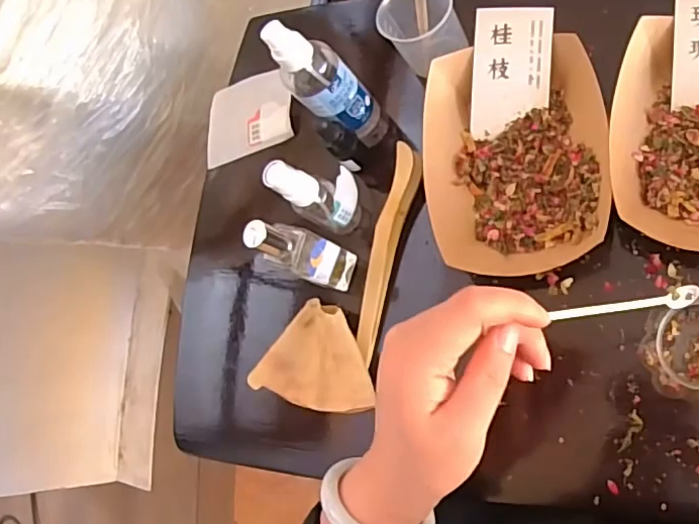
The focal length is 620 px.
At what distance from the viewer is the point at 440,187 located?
0.421m

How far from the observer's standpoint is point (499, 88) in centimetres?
42.4

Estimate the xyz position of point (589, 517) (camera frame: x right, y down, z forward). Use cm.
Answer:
(15.1, 16.6, 35.6)

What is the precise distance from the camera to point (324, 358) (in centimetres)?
44.3

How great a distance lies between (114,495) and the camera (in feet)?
4.529

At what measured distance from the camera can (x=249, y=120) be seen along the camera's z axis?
1.746 feet

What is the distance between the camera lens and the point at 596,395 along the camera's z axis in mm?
473

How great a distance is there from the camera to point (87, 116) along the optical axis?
59.6cm

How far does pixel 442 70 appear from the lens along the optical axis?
0.428 metres

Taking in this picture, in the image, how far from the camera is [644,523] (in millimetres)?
335

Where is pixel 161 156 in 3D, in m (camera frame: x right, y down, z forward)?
(-0.220, -0.124, 0.681)
